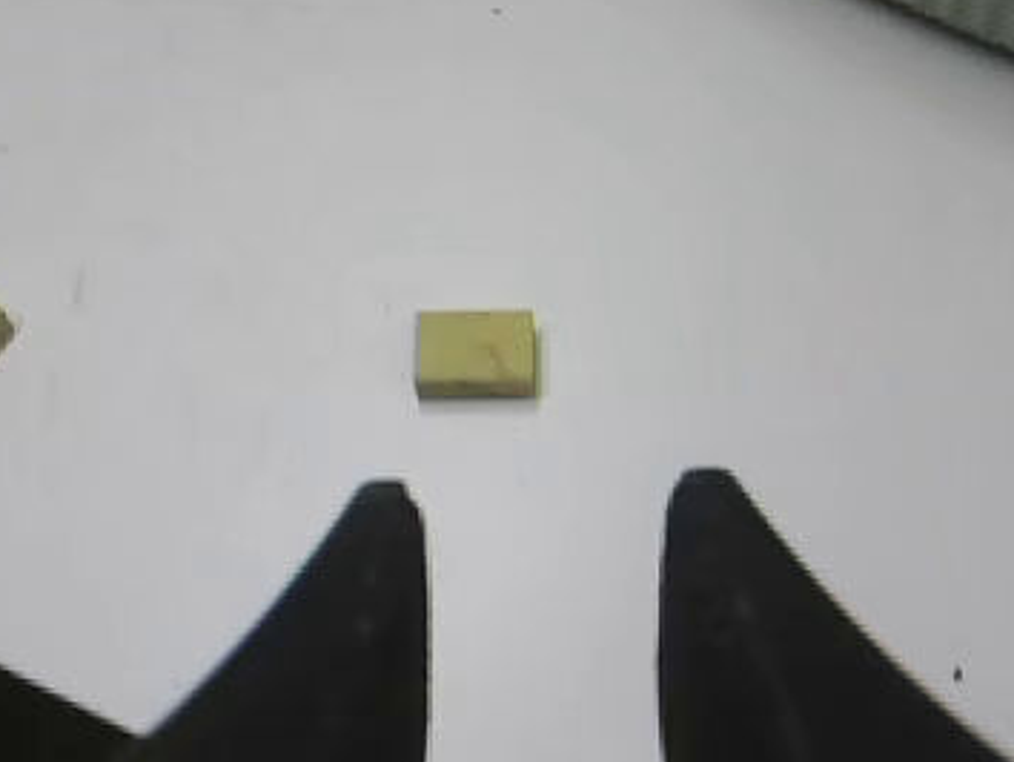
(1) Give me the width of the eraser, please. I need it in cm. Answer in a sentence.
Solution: The span of the eraser from edge to edge is 3.2 cm.
